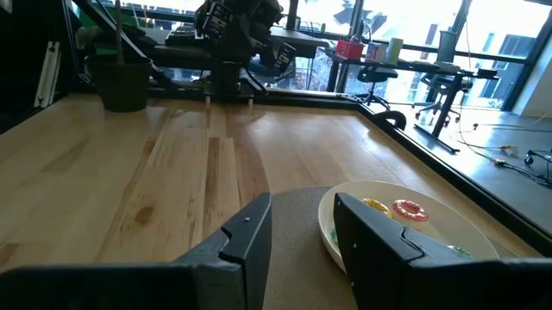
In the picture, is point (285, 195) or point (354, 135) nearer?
point (285, 195)

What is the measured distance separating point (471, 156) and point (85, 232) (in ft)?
10.548

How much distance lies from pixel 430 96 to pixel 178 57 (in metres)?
3.628

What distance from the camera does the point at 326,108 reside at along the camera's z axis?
0.800 metres

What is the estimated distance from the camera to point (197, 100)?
716 millimetres

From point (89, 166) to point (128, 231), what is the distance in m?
0.171

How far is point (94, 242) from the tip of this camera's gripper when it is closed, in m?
0.254

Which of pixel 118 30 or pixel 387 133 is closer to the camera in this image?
pixel 118 30

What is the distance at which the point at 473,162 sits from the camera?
2588mm

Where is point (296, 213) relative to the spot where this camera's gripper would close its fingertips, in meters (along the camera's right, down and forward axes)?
(0.009, 0.055, 0.243)

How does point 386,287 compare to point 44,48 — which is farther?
point 44,48

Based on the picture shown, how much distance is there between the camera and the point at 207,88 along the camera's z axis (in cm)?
71.8

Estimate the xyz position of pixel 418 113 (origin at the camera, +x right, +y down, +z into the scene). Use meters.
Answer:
(1.752, -0.538, 3.542)

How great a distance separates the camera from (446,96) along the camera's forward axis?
318.5 cm

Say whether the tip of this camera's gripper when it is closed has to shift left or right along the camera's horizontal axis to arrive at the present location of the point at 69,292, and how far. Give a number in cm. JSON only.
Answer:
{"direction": "left", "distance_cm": 3.7}

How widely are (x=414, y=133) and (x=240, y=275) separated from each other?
3416 millimetres

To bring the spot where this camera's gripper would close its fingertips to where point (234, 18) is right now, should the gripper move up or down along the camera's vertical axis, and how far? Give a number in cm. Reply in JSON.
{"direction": "up", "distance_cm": 27.9}

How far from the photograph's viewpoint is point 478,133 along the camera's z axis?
10.996 feet

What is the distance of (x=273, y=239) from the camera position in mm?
299

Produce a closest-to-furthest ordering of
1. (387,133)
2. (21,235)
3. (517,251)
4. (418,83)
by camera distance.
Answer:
(21,235) → (517,251) → (387,133) → (418,83)

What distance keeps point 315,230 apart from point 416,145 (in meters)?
0.360

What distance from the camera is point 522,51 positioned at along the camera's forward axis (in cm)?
393.1

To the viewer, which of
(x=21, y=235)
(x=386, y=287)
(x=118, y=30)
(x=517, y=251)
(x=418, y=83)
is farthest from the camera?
(x=418, y=83)

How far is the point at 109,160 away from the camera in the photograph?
1.355ft

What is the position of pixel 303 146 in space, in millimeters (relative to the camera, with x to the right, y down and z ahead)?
(43, -17, 544)

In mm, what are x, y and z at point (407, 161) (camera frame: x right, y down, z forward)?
(247, 12, 545)

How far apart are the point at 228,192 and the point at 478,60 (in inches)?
185.59
